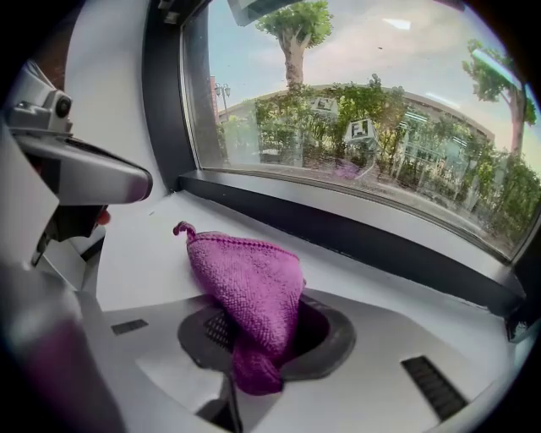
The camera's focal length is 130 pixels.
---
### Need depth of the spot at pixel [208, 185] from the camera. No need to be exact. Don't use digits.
Twenty-seven centimetres

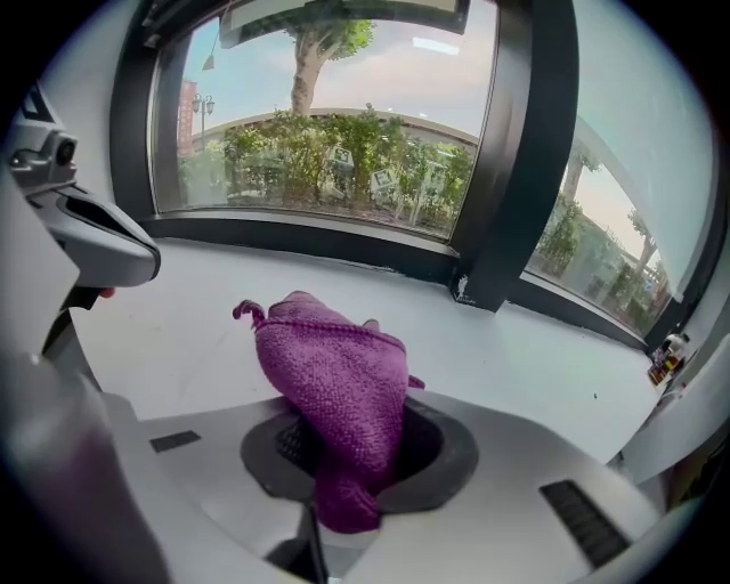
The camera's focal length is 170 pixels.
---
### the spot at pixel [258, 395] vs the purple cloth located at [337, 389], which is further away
The spot at pixel [258, 395]

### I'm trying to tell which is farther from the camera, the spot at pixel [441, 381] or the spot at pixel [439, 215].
The spot at pixel [439, 215]

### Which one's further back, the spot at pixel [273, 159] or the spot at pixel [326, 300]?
The spot at pixel [273, 159]

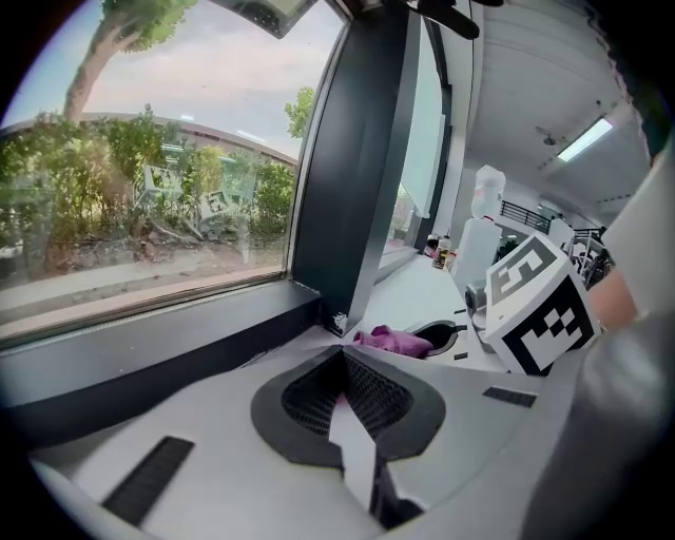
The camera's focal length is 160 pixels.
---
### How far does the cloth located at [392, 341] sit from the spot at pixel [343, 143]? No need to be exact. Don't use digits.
Twenty-four centimetres

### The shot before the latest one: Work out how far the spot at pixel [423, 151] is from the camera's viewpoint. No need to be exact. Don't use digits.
Twenty-three centimetres

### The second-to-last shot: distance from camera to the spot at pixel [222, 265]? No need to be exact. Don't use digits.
Twenty-two centimetres

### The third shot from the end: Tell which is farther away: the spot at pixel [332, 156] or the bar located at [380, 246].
The spot at pixel [332, 156]

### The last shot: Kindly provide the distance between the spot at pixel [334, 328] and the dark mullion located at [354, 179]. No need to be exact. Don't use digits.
Twenty centimetres

